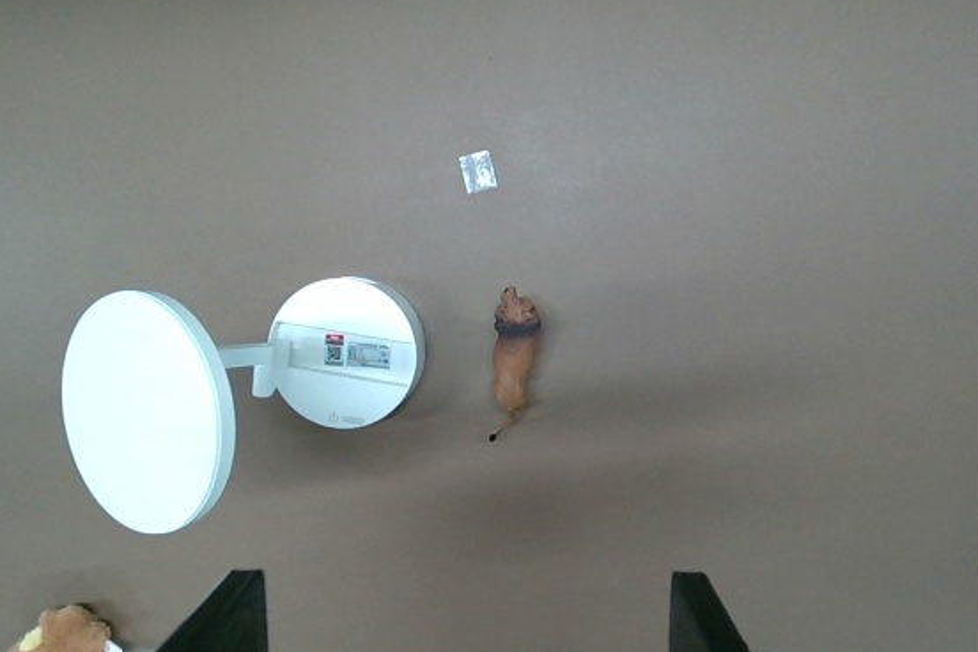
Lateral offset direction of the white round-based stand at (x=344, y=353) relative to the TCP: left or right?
left
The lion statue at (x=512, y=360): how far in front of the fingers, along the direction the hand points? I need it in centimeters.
34.0 centimeters
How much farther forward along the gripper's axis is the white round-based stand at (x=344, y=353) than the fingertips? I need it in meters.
0.376 meters
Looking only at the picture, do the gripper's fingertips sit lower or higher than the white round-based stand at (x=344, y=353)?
lower
